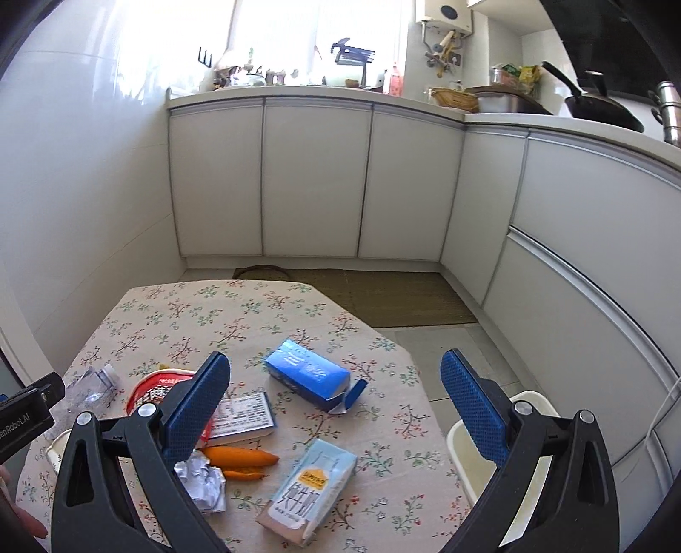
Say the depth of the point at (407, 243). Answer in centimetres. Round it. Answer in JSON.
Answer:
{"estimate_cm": 112}
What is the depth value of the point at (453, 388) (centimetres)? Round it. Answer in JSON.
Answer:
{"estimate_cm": 9}
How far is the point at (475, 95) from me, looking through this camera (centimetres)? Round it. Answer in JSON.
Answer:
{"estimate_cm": 77}
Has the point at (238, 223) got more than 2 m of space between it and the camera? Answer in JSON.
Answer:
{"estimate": false}
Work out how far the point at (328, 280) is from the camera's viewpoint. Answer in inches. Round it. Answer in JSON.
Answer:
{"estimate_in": 44}
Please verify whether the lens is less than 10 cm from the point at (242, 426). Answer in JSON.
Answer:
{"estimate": false}
